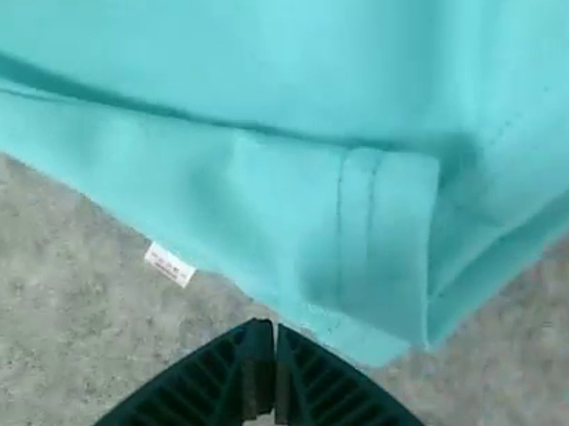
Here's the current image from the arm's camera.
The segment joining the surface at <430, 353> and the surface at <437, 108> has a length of 7.4 cm.
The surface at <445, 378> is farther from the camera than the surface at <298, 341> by 5.8 cm.
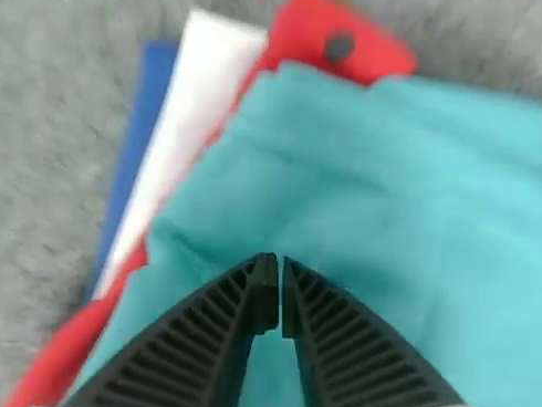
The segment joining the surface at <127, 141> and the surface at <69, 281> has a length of 5.6 cm.
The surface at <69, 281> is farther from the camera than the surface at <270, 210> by 4.9 cm.
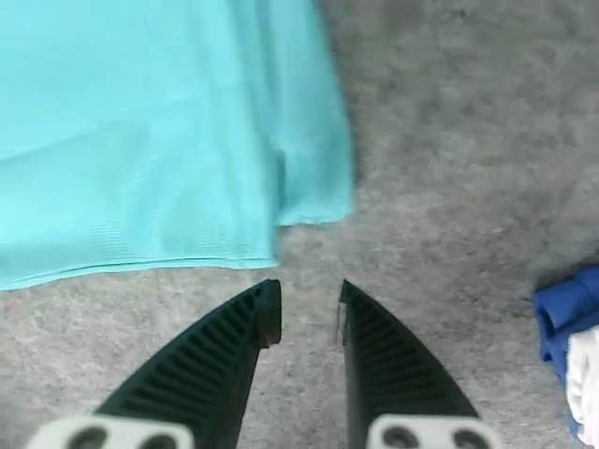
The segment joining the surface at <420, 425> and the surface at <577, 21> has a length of 12.5 cm.
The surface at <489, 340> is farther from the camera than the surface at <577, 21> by 7.1 cm.
